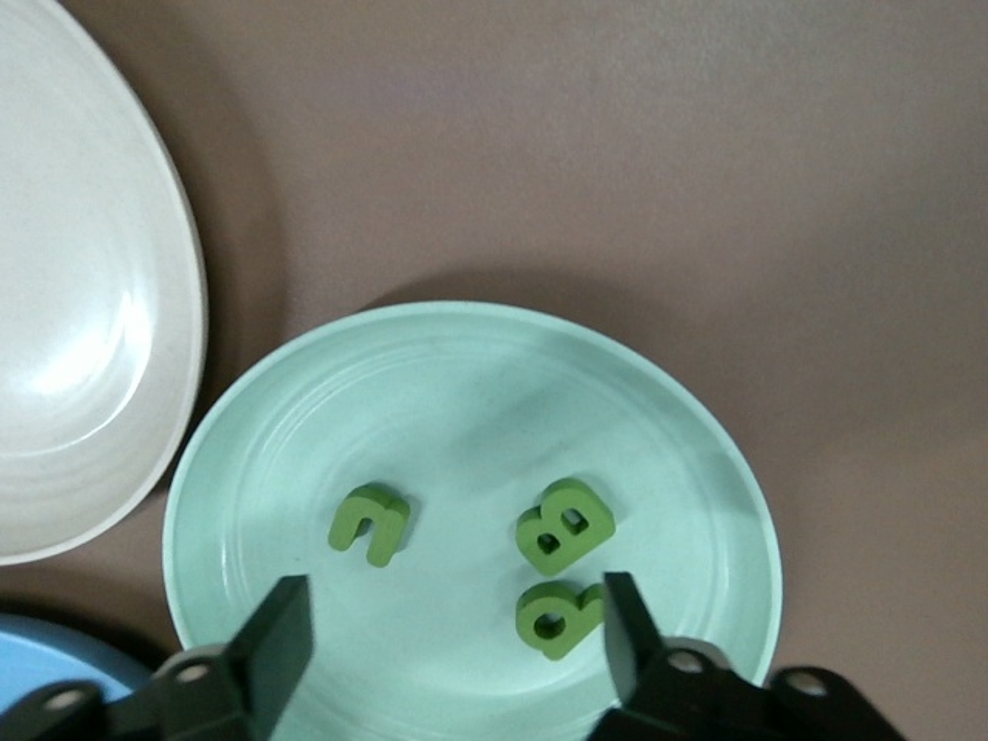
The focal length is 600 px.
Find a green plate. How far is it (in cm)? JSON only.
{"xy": [457, 405], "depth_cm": 19.7}
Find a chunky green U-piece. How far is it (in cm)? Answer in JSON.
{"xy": [375, 505], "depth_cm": 20.4}
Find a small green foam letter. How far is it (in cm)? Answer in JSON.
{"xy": [553, 616], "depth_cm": 21.4}
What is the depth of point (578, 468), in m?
0.200
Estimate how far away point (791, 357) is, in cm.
18.8
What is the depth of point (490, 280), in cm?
19.0
